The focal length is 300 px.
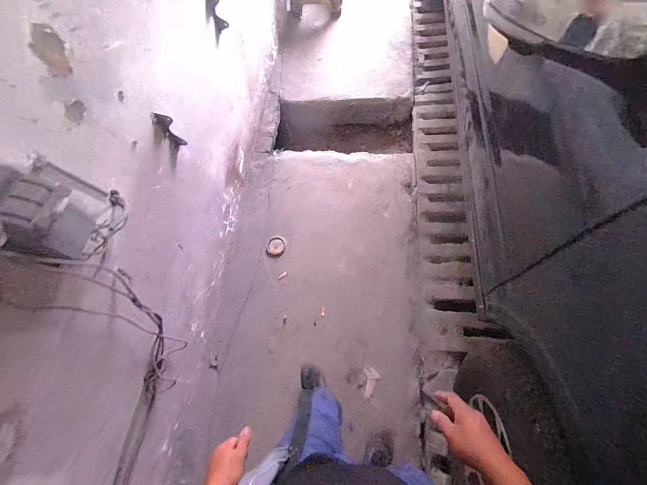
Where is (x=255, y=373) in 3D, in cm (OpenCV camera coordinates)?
(-30.2, 58.5, 133.5)

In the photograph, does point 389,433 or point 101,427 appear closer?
point 101,427

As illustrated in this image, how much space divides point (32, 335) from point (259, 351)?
856 mm

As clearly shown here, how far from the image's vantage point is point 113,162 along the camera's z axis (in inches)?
33.04

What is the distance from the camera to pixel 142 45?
0.899 meters

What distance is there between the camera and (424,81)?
211.7 cm

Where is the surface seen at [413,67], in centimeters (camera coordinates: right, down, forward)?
(64.9, -126.0, 215.0)

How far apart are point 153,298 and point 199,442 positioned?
0.641m

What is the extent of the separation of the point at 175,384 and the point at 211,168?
888 millimetres

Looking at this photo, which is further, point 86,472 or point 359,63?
point 359,63

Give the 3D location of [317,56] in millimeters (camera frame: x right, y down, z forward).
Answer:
(-48, -1395, 2243)

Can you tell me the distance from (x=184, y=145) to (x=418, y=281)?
1.174m

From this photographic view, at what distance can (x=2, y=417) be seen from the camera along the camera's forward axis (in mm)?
599

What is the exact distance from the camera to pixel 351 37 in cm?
232.5

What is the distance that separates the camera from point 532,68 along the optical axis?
762 millimetres

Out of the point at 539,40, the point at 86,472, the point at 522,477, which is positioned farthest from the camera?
the point at 86,472

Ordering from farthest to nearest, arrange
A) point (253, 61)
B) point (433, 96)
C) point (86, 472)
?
point (433, 96), point (253, 61), point (86, 472)

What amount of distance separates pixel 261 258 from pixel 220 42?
1033 millimetres

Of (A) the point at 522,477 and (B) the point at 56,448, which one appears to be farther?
(B) the point at 56,448

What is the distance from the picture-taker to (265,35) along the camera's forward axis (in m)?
1.991

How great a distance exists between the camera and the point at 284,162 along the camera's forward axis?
70.78 inches

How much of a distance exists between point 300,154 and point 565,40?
1.451 meters

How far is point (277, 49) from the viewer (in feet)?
7.409
